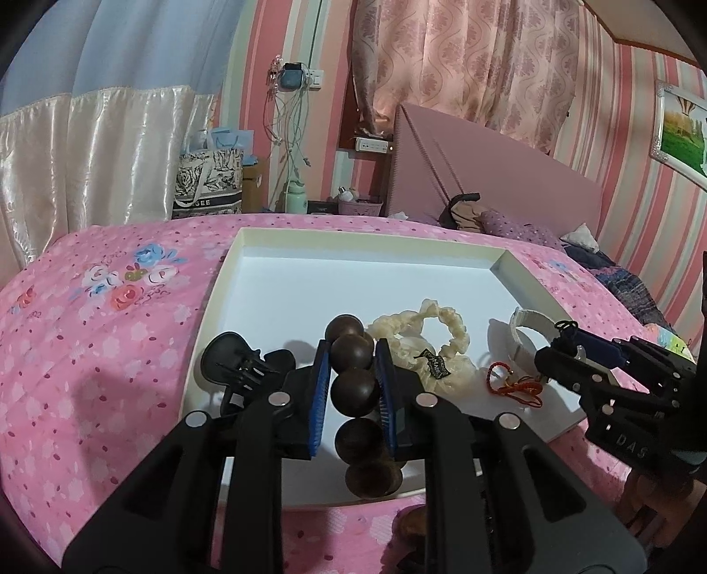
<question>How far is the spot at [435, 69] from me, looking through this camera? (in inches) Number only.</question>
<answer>36.5</answer>
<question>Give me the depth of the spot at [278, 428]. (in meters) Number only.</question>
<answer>0.067</answer>
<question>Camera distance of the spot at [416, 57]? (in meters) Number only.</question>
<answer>0.868</answer>
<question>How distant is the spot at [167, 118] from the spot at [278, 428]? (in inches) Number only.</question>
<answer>27.0</answer>
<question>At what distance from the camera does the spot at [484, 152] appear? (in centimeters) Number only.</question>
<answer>114.5</answer>
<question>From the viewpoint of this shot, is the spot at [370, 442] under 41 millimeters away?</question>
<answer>No.</answer>
